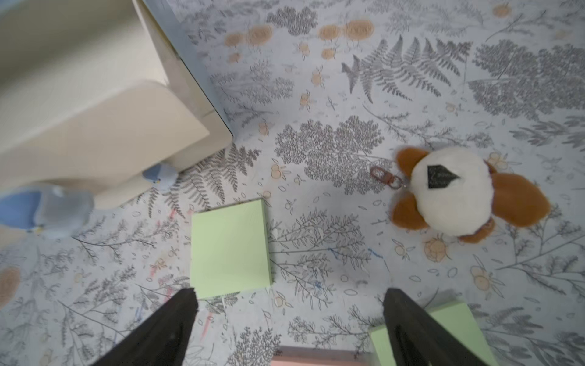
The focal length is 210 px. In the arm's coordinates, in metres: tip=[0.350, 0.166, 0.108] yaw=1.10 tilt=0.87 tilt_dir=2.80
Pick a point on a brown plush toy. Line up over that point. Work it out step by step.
Brown plush toy: pixel (460, 191)
Spot straight below the gripper: (306, 288)
Gap right in the image ≈ 0.123 m
Gap up in the image ≈ 0.067 m
Image right, in the arm's axes = (cos(yaw), sin(yaw)) = (cos(1.10), sin(1.10)) = (0.454, 0.891)
Image up, in the arm's axes = (-sin(yaw), cos(yaw)) = (-0.891, 0.454)
Move = gap right · image right + gap up · image up = 0.123 · (0.454, 0.891) + 0.067 · (-0.891, 0.454) = (-0.004, 0.140) m
New position = tip + move = (0.350, 0.166) + (-0.004, 0.140) = (0.346, 0.306) m
Length of the move = √((-0.004)² + 0.140²) = 0.140 m
Lined up before moving (within 0.02 m)? 0.140 ≥ 0.02, so no
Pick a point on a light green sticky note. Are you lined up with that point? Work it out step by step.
Light green sticky note: pixel (230, 267)
Spot straight below the gripper: (306, 288)
Gap right in the image ≈ -0.074 m
Gap up in the image ≈ 0.016 m
Image right, in the arm's axes = (cos(yaw), sin(yaw)) = (cos(1.10), sin(1.10)) = (0.454, 0.891)
Image up, in the arm's axes = (-sin(yaw), cos(yaw)) = (-0.891, 0.454)
Move = gap right · image right + gap up · image up = -0.074 · (0.454, 0.891) + 0.016 · (-0.891, 0.454) = (-0.048, -0.059) m
New position = tip + move = (0.350, 0.166) + (-0.048, -0.059) = (0.302, 0.107) m
Length of the move = √((-0.048)² + (-0.059)²) = 0.076 m
Lined up (within 0.02 m)? 0.076 ≥ 0.02, so no
